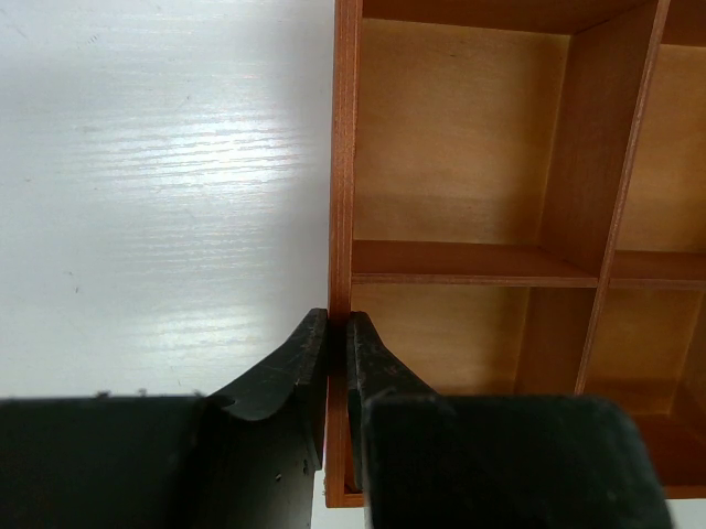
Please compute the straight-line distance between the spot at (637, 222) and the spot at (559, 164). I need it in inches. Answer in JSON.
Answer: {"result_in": 1.9}
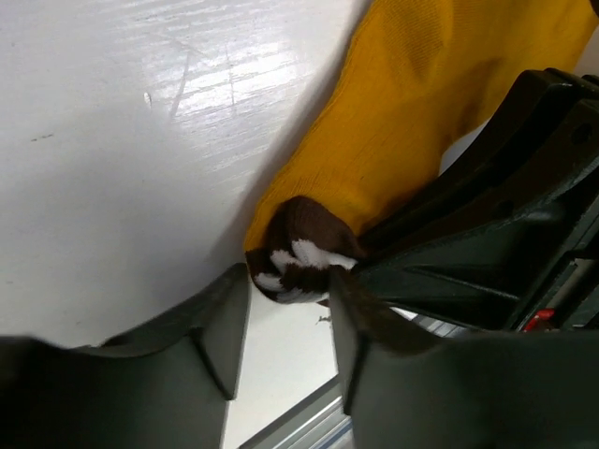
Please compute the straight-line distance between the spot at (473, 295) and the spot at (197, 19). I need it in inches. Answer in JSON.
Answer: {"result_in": 6.0}
